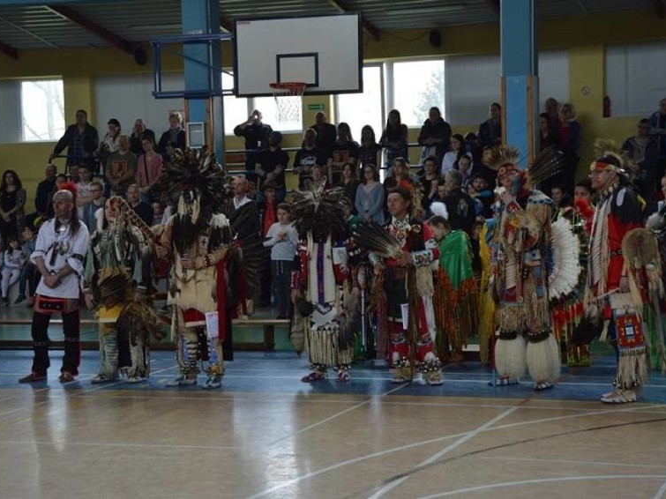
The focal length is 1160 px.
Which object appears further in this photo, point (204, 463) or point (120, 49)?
point (120, 49)

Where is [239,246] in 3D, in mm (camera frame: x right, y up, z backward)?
(-741, 24, -9157)

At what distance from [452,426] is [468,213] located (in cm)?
509

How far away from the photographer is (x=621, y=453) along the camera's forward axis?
6.20m

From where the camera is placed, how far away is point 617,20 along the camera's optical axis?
17339 millimetres

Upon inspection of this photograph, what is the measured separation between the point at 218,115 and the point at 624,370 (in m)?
7.22

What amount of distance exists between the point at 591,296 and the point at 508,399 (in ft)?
2.98

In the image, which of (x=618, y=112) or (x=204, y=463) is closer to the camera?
(x=204, y=463)

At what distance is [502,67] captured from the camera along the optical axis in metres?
12.3

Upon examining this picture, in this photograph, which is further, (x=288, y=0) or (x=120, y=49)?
(x=120, y=49)

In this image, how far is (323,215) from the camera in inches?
348

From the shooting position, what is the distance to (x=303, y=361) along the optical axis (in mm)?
10141

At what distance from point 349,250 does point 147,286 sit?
1649 millimetres

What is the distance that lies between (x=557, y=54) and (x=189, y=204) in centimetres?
1042

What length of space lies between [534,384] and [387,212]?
224 inches

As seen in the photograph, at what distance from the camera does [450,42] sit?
18435 millimetres

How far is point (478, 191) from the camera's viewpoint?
12826 millimetres

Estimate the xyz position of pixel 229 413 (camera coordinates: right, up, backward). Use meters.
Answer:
(-0.70, -1.10, -7.79)

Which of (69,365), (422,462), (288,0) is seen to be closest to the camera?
(422,462)

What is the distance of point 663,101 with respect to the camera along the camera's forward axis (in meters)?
15.0

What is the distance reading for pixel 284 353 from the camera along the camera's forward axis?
1078 cm

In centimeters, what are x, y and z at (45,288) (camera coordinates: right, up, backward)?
(-234, -32, -939)

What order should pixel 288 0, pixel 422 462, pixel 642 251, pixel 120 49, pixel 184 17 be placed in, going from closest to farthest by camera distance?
pixel 422 462
pixel 642 251
pixel 184 17
pixel 288 0
pixel 120 49
